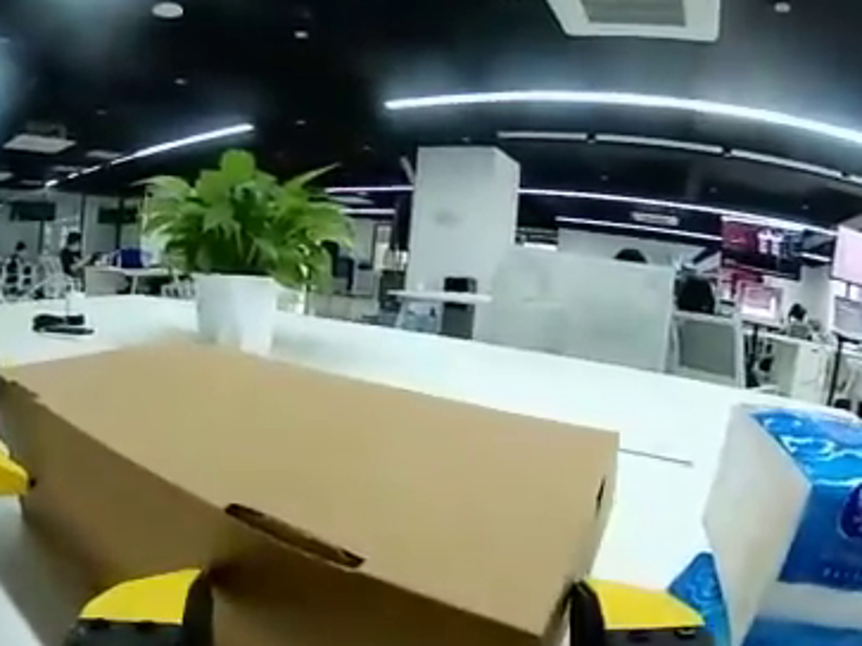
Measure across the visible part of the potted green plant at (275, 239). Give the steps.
Physical size ~ 28.1 cm
Edge pixels: (187, 272), (343, 215)
Size in pixels = sqrt((343 - 187)**2 + (272 - 215)**2) = 166 px
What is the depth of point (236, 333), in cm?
81.7
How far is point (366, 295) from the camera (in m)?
5.822
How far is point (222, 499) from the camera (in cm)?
11.8
